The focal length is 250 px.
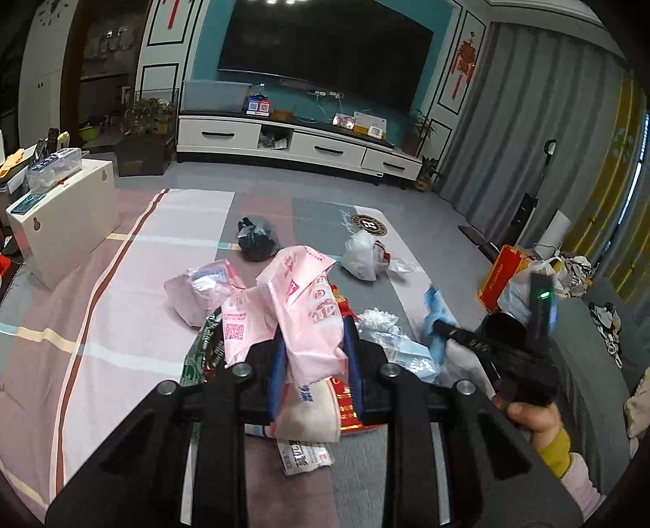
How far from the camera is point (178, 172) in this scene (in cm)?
143.6

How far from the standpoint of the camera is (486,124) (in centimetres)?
177.8

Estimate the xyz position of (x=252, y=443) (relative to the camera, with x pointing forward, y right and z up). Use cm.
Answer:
(17.5, -5.6, -16.3)

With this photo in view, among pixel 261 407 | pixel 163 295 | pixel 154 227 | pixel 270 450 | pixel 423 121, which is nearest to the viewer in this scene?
pixel 261 407

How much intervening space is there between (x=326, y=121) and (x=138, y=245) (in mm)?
1970

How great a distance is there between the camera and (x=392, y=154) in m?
1.914

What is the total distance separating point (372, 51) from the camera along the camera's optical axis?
1461mm

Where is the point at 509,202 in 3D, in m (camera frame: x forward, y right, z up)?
(1.683, 1.733, 0.528)

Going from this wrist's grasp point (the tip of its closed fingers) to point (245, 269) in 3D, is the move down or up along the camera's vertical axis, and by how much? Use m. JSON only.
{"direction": "up", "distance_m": 0.024}

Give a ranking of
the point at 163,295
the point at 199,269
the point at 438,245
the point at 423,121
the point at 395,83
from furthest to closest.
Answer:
the point at 423,121 → the point at 395,83 → the point at 438,245 → the point at 163,295 → the point at 199,269

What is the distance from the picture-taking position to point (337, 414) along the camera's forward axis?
0.548 feet

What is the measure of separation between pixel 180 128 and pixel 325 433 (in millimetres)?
1872

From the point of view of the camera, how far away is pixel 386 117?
1935 millimetres

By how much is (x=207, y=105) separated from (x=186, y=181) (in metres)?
0.606

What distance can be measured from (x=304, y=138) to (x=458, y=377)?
1780mm

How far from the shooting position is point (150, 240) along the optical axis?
1.089 ft

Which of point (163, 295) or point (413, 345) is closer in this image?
point (413, 345)

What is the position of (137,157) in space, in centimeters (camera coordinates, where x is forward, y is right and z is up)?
(123.8, -116.8, 68.3)

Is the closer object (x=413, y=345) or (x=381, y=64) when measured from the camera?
(x=413, y=345)

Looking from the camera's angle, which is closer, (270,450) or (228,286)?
(270,450)

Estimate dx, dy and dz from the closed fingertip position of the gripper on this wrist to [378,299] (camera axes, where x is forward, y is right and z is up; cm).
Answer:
(23.3, 9.6, -2.2)

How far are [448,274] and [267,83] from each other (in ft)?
6.110

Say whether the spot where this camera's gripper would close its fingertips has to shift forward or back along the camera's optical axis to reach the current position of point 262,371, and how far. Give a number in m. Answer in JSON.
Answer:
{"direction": "back", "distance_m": 0.053}

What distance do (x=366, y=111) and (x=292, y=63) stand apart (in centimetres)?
77.5

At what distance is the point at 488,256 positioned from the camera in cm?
163.9

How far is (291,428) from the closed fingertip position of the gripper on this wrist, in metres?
0.096

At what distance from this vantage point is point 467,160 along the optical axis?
2101 millimetres
